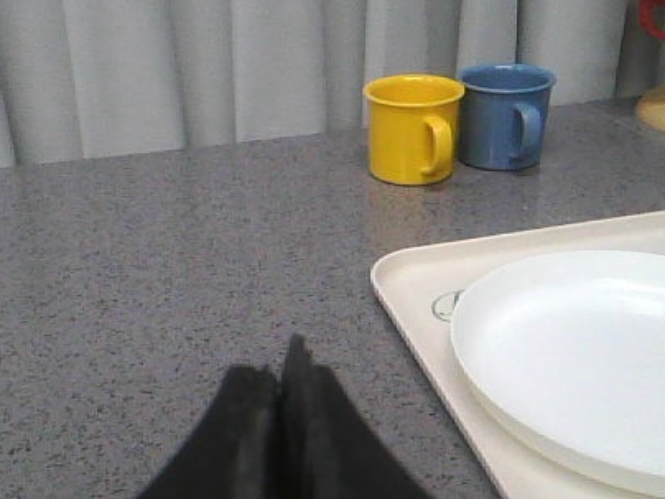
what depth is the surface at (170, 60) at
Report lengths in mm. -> 691
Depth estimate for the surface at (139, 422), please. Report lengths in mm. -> 389
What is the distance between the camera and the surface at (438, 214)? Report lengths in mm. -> 596
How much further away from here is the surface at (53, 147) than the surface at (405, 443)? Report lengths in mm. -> 330
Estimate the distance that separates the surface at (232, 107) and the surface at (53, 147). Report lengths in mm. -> 164
